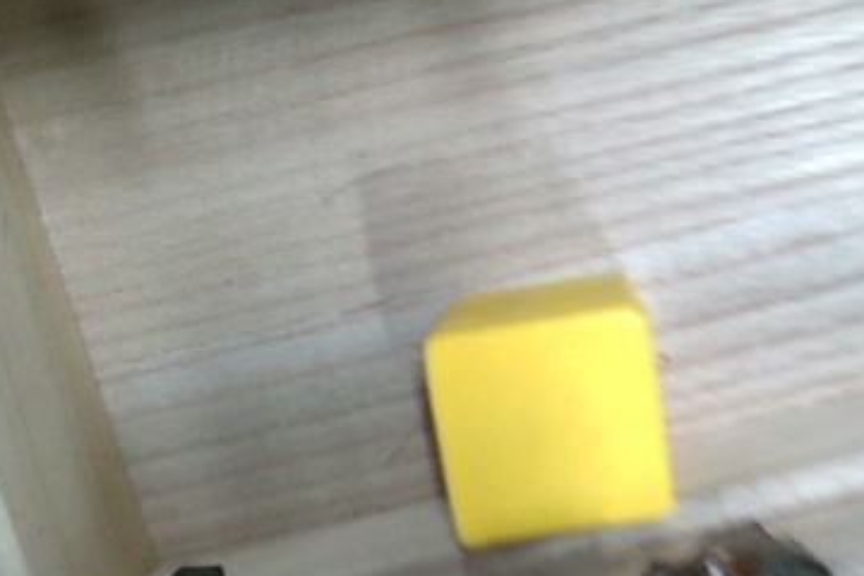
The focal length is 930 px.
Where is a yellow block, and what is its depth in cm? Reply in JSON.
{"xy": [541, 375], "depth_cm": 20.3}
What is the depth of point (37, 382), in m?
0.222
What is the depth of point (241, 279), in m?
0.245
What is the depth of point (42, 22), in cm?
23.5
